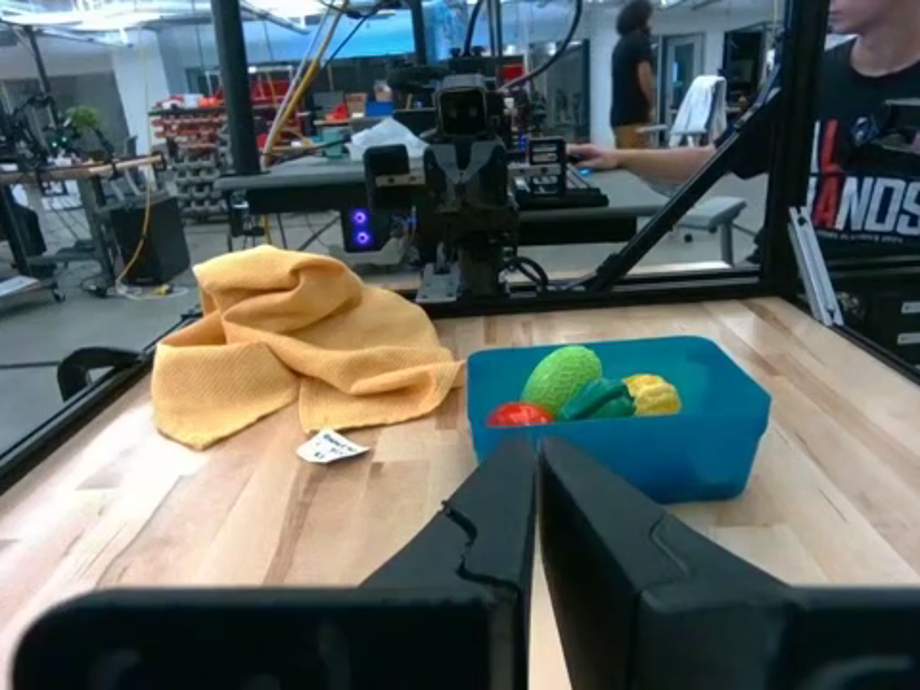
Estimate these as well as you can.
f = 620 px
Is the white tag near (328, 447) less than 60 centimeters from the gripper's fingertips?
yes
Compute the distance from the fingertips to the yellow toy fruit near (656, 399).
37.2 centimeters
Is the green toy pepper near (600, 401) further left than the gripper is?
no
How far should the end effector advance along its axis to be level with the green bumpy toy fruit near (568, 370)?
33.1 centimeters
How far in front of the end effector tip, along its axis, is the green toy pepper near (600, 401)?
29.9 centimeters
To grab the green bumpy toy fruit near (568, 370), do I steer left or right?
right
